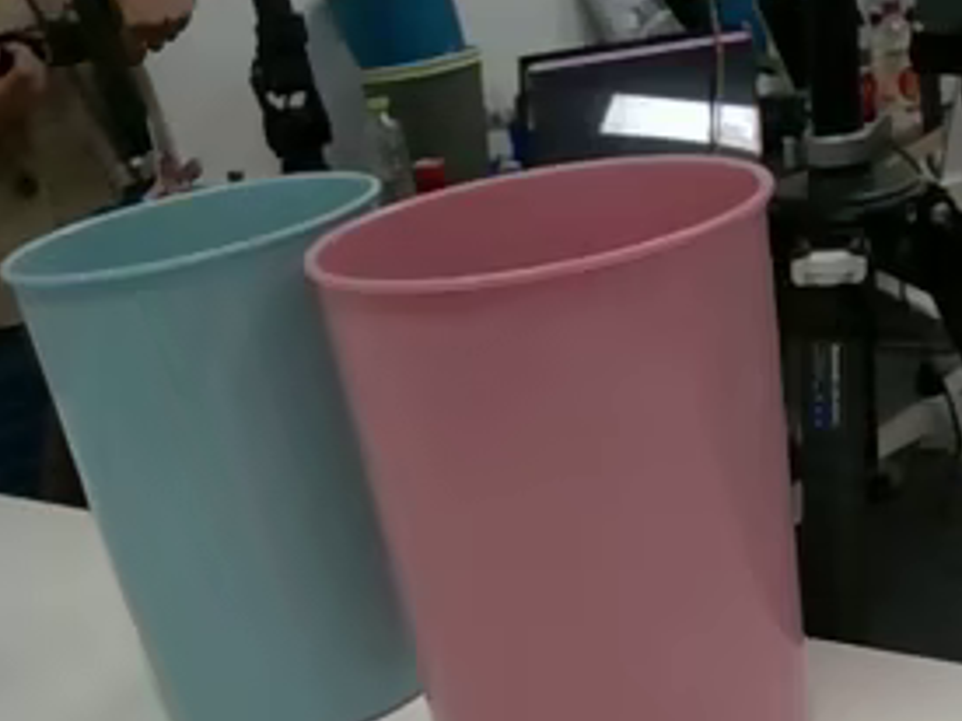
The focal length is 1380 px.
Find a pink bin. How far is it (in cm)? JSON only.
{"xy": [578, 439], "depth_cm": 42.7}
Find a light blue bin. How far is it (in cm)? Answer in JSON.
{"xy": [197, 393], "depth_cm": 53.8}
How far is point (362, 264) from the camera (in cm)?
53.2
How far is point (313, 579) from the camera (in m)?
0.581
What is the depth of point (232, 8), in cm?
198.1
